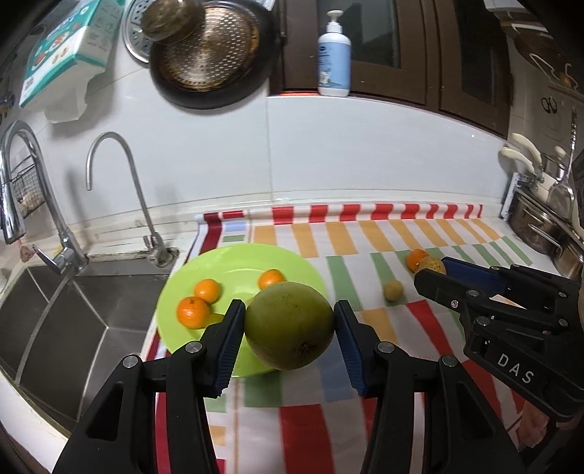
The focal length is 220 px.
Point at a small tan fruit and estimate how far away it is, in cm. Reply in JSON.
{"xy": [434, 264], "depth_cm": 13.3}
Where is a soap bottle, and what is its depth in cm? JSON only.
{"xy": [341, 58], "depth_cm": 28.2}
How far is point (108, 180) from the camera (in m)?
0.361
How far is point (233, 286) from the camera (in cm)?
30.3
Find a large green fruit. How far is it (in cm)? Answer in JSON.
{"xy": [288, 318], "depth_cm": 9.7}
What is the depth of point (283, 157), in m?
0.388
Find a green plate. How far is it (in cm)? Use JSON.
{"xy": [236, 267], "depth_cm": 33.2}
